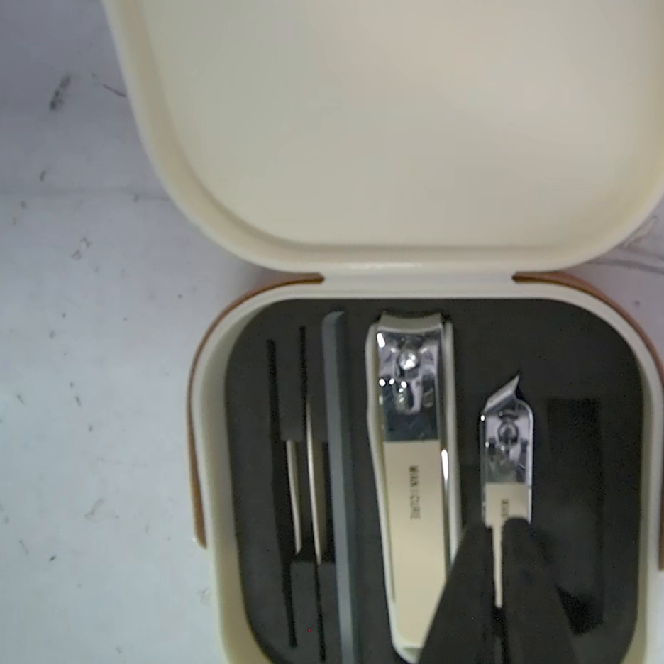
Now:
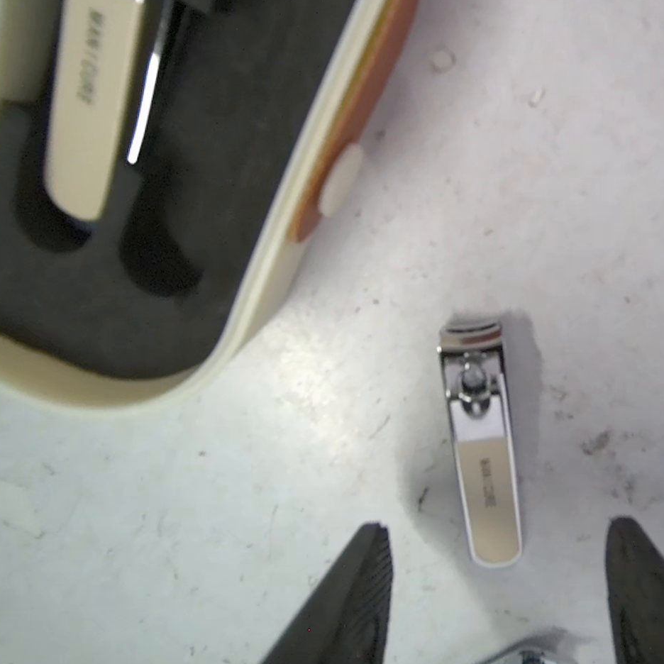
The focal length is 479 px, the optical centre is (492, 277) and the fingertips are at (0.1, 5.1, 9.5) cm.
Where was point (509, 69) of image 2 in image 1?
out of view
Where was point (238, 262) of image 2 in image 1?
[626, 593]
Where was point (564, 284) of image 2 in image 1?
out of view
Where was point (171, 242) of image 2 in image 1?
[570, 597]
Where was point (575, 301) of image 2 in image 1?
out of view
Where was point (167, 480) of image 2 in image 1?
out of view
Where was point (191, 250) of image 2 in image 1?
[579, 594]
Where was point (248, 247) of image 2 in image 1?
[625, 578]
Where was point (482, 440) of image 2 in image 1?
out of view
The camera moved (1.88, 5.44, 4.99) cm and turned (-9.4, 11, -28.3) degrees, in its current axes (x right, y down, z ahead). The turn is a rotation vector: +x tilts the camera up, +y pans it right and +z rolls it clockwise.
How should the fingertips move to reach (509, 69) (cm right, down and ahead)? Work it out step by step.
In image 1: out of view, so can't triangulate
Depth ≈ 8.4 cm
Right of the camera ≈ 0.3 cm
Down from the camera ≈ -3.4 cm
Offset = (right, down, depth) − fingertips = (0.3, -3.4, 8.4) − (0.1, 5.1, 9.5) = (0.2, -8.5, -1.1) cm
Between the fingers? no
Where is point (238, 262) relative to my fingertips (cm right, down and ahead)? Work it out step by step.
In image 1: (626, 593)
Lens distortion: small, but non-square pixels can throw off triangulation
Depth ≈ 7.8 cm
Right of the camera = (x − centre x) × depth / focal length = (238 − 492) × 7.8 / 479 = -4.1 cm
Down from the camera = (y − centre y) × depth / focal length = (262 − 277) × 7.8 / 479 = -0.2 cm
Offset = (right, down, depth) − fingertips = (-4.1, -0.2, 7.8) − (0.1, 5.1, 9.5) = (-4.2, -5.3, -1.7) cm
Between the fingers? no
